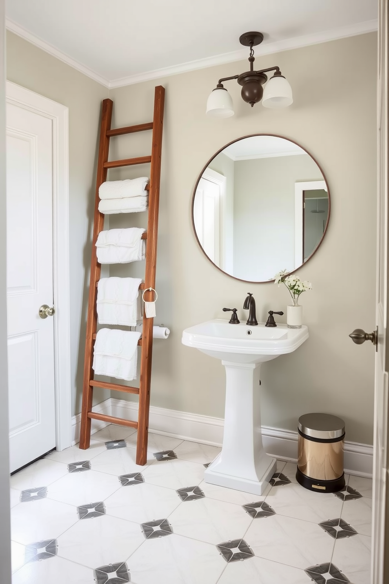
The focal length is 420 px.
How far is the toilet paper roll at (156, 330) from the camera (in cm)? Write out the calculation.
Opposite edges: (135, 329), (169, 334)
Physical size: about 22.6 cm
Size in pixels = sqrt((169 - 135)^2 + (334 - 329)^2) = 34 px
Distance from the camera = focal length * physical size / size in pixels = 420 * 22.6 / 34 = 279.2 cm
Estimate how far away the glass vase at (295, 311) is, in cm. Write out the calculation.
Opposite edges: (294, 299), (294, 329)
Physical size: about 17.0 cm
Size in pixels = 329 - 299 = 30 px
Distance from the camera = focal length * physical size / size in pixels = 420 * 17.0 / 30 = 238.0 cm
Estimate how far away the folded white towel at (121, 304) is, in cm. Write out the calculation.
Opposite edges: (119, 277), (119, 325)
Physical size: about 31.0 cm
Size in pixels = 325 - 277 = 48 px
Distance from the camera = focal length * physical size / size in pixels = 420 * 31.0 / 48 = 271.2 cm
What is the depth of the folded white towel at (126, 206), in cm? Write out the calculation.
Opposite edges: (98, 208), (147, 203)
Physical size: about 32.4 cm
Size in pixels = sqrt((147 - 98)^2 + (208 - 203)^2) = 49 px
Distance from the camera = focal length * physical size / size in pixels = 420 * 32.4 / 49 = 277.7 cm
